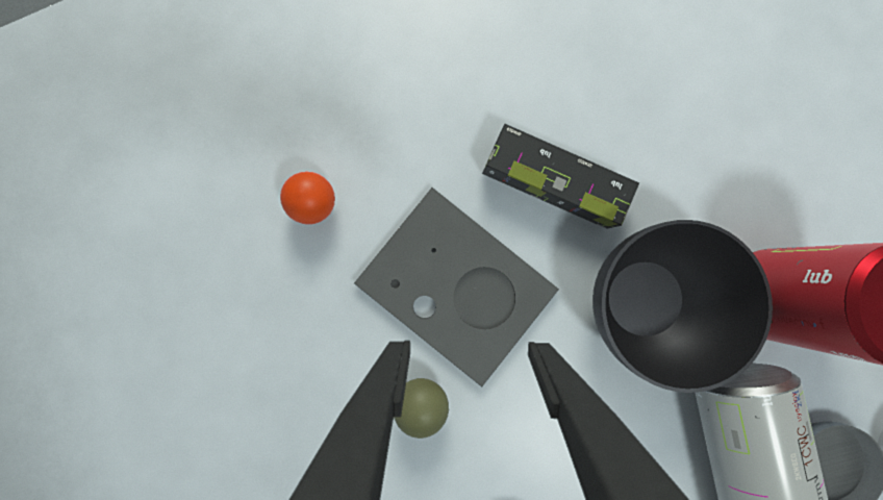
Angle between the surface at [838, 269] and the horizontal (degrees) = 90
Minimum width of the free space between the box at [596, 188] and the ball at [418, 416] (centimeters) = 16.5
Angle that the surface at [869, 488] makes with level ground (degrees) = 83
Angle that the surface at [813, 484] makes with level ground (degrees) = 20
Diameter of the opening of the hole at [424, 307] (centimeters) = 1.8
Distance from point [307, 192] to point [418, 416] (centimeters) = 17.8
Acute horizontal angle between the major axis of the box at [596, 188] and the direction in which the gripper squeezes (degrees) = 23
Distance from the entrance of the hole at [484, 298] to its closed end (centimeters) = 0.4
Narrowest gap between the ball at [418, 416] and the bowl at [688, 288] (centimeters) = 12.1
